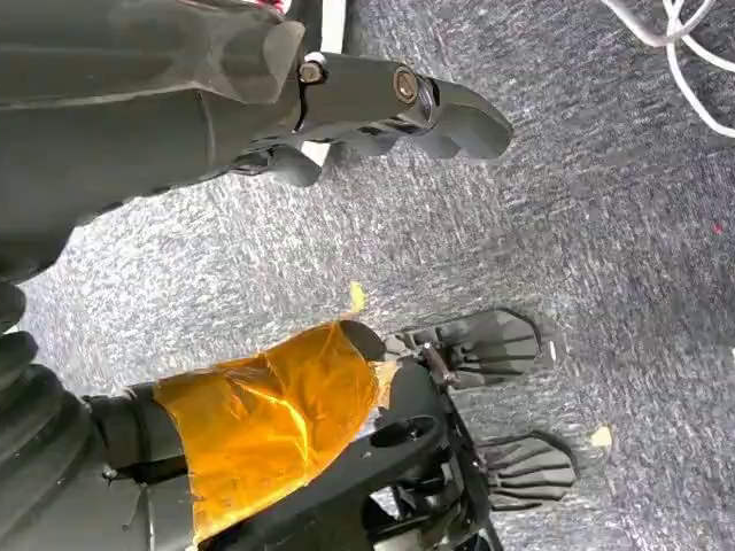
**How far from the camera would you say point column 401, row 318 is?
A) 31.8 inches
B) 18.8 inches**
A

**Range to point column 509, row 181?
A) 89.7 inches
B) 14.8 inches
C) 27.0 inches
D) 49.3 inches**
C

**Estimate how far point column 203, row 271 lies from point column 719, row 131 in the physical scene.
A) 74.5 inches
B) 35.0 inches
C) 16.5 inches**
B

**From point column 509, row 181, how far is point column 401, row 318?
A) 5.7 inches
B) 10.9 inches**
B

**How far is point column 44, row 285 from me, looking through this camera?
A) 52.5 inches
B) 28.6 inches**
A

**Give an estimate of the distance between point column 44, row 285 and point column 666, row 62.
A) 58.0 inches
B) 106.3 inches**
A

**For this image, determine the depth of point column 566, row 218.
A) 16.8 inches
B) 10.9 inches
C) 25.9 inches**
C

**What's nearer the camera in this picture, point column 666, row 62 or point column 203, row 271?
A) point column 203, row 271
B) point column 666, row 62**
B

